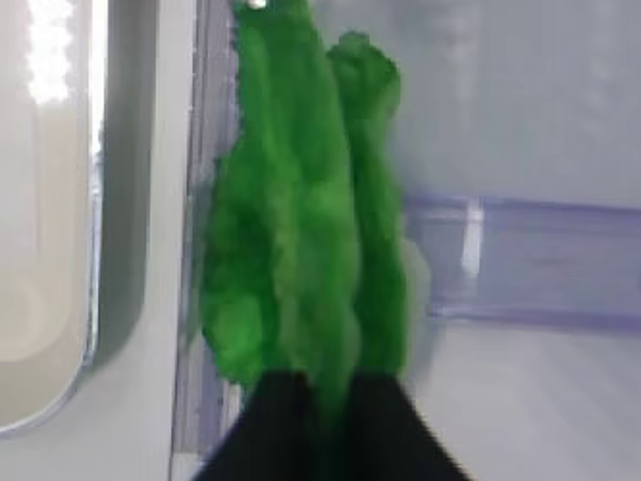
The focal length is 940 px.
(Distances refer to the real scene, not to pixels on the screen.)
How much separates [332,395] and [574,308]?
151mm

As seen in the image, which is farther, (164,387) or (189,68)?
(164,387)

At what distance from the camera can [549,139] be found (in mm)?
238

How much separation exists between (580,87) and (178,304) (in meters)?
0.117

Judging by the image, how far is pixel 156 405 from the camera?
0.254m

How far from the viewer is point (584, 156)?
9.43 inches

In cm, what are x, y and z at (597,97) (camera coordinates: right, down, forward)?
(7.0, -3.6, 23.6)

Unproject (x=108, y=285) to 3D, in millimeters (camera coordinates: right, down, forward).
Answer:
(-54, 12, 241)

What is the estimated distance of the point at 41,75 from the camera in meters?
0.229

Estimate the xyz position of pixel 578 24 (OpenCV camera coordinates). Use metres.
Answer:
(0.063, -0.053, 0.231)

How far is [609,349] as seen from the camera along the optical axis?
254 millimetres

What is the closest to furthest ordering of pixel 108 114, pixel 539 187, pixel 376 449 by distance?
pixel 376 449
pixel 108 114
pixel 539 187

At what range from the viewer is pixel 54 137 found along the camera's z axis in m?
0.233

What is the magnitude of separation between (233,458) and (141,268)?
6.12 inches

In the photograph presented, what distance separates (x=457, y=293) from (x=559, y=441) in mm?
53

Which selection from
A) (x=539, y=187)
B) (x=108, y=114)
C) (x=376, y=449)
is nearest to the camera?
(x=376, y=449)

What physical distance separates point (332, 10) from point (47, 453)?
0.459 feet

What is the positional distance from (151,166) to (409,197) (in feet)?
0.217

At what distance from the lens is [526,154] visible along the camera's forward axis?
0.785ft

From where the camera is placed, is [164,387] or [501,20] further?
[164,387]

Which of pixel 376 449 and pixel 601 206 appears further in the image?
pixel 601 206

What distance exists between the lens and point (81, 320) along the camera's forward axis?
0.242 meters

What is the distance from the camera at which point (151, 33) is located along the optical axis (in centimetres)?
23.0
